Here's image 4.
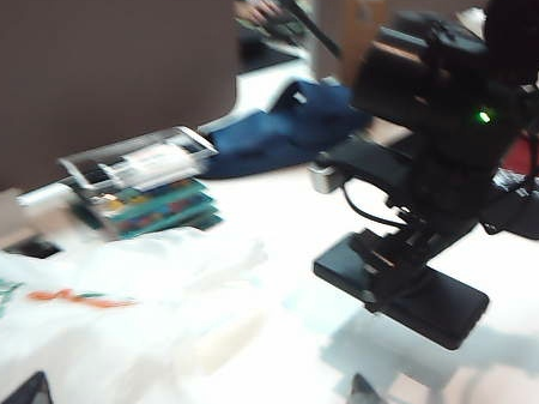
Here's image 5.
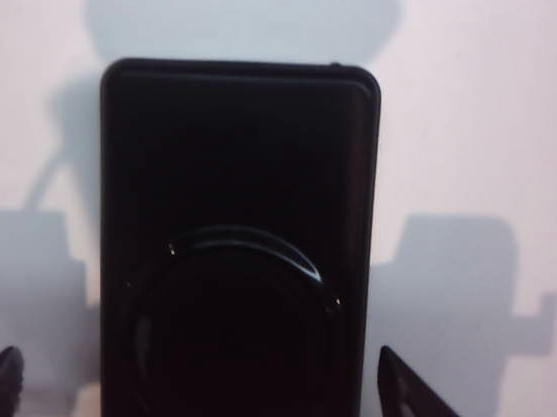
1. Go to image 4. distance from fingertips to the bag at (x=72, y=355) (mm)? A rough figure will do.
approx. 212 mm
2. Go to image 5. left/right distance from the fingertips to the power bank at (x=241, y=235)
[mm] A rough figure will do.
right 9 mm
